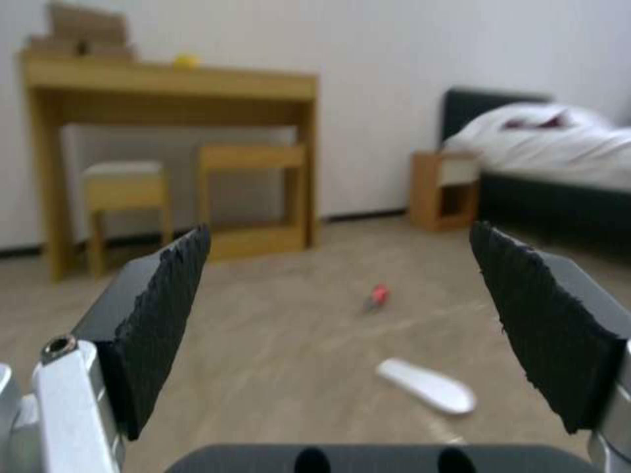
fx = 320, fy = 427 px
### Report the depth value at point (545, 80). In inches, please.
128.0 inches

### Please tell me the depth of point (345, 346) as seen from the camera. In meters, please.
1.097 meters

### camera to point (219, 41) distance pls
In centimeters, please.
202.7 centimeters

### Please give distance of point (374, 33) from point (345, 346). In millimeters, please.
1994 millimeters

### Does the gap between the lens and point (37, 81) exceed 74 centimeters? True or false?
true

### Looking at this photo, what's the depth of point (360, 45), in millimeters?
2404 millimeters

